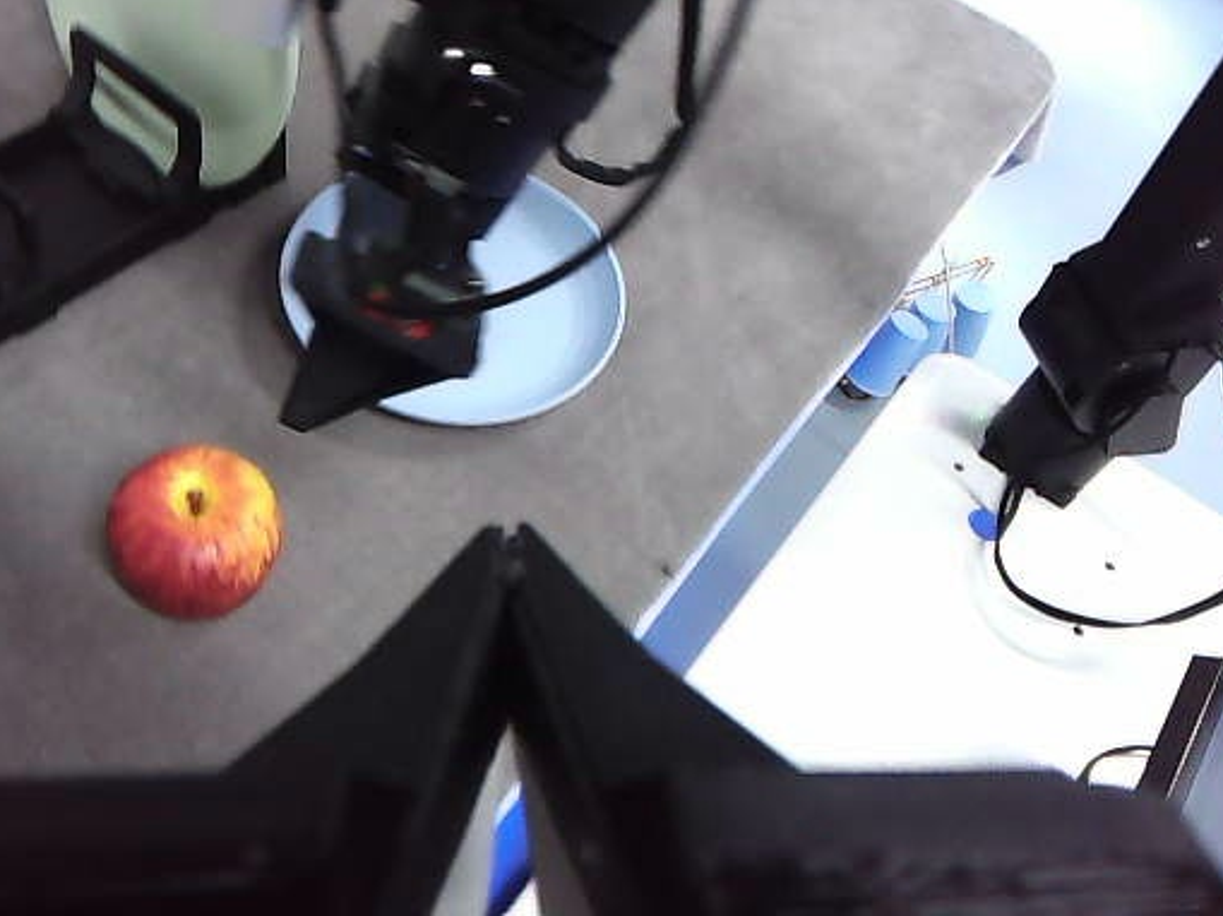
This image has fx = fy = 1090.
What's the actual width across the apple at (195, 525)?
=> 79 mm.
